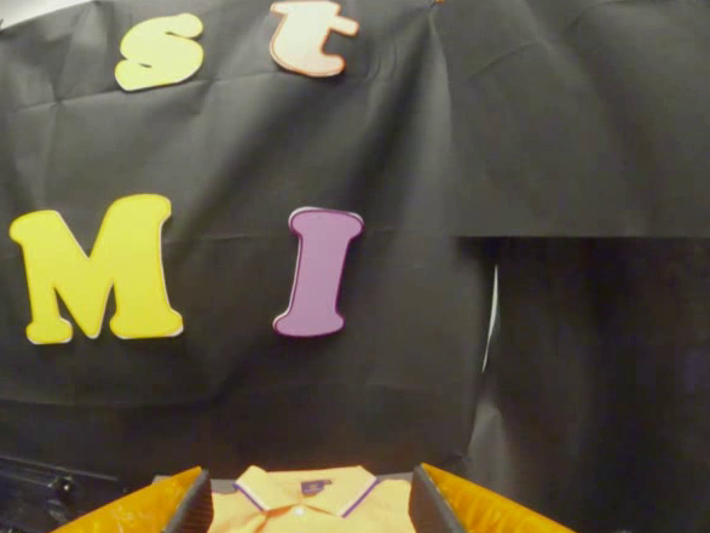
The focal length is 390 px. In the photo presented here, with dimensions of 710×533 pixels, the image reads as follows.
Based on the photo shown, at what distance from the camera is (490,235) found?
68.5 cm

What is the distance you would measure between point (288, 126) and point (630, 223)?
2.128 feet

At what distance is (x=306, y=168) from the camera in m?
0.770

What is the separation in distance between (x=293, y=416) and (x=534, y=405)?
52.4cm

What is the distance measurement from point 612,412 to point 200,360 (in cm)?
77.2

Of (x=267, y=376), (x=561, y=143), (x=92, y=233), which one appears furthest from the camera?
(x=267, y=376)

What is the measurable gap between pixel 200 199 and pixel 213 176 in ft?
0.192

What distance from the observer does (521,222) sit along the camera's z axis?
607 mm

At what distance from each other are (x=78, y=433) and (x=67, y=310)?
35.5 cm

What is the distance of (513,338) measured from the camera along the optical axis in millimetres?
673

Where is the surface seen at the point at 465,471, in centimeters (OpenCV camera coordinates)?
(25.1, 49.0, 70.2)

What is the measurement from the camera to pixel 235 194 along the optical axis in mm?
733

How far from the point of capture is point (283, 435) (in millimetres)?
808

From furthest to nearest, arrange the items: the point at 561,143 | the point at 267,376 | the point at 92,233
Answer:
the point at 267,376 > the point at 92,233 > the point at 561,143

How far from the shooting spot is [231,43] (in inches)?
27.54

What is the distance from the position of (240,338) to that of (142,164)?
459 mm

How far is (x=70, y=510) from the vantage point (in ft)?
1.111

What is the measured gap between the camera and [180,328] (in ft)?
2.328

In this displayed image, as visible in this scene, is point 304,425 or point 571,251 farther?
point 304,425

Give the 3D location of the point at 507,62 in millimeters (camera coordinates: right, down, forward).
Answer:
(289, -446, 584)

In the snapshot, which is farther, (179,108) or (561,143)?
(179,108)

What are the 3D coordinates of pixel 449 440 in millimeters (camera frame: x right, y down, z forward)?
(216, 425, 755)

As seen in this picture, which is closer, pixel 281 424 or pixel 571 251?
pixel 571 251
